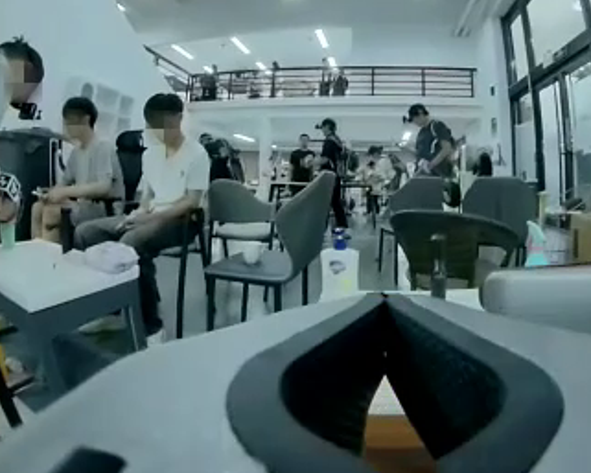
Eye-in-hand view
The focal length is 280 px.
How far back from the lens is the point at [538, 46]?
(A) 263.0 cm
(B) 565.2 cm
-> A
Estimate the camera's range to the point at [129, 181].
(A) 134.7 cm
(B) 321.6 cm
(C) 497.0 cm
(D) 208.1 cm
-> D
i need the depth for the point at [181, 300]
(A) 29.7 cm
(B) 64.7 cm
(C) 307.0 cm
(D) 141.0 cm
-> D
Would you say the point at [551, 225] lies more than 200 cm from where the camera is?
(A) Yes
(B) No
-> A
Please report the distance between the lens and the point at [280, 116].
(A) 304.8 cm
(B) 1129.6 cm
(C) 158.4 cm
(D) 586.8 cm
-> D
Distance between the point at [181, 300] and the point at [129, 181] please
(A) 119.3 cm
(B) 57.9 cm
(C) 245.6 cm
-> A
